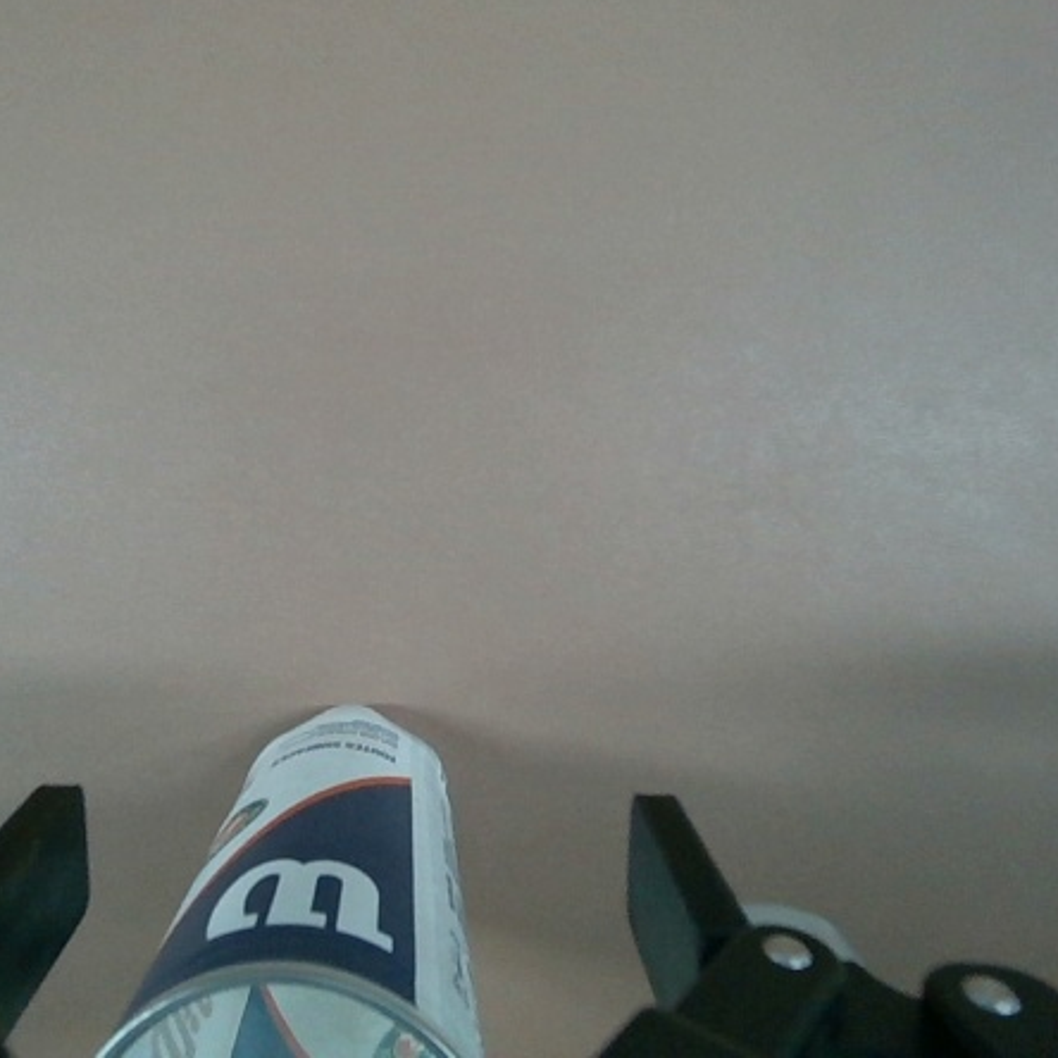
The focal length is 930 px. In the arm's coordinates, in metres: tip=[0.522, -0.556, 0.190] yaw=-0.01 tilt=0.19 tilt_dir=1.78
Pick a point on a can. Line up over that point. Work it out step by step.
Can: pixel (318, 937)
Spot straight below the gripper: (413, 706)
Gap right in the picture ≈ -0.012 m
Gap up in the picture ≈ -0.025 m
Picture right, in the arm's axes = (cos(yaw), sin(yaw)) = (cos(-0.01), sin(-0.01)) = (1.000, -0.010)
Picture up, in the arm's axes = (-sin(yaw), cos(yaw)) = (0.010, 1.000)
Move = gap right * picture right + gap up * picture up = -0.012 * (1.000, -0.010) + (-0.025) * (0.010, 1.000) = (-0.012, -0.025) m
Target = tip + move = (0.522, -0.556) + (-0.012, -0.025) = (0.510, -0.581) m
Distance to move = sqrt((-0.012)^2 + (-0.025)^2) = 0.028 m
Lined up to begin with (within 0.02 m)? 0.028 >= 0.02, so no
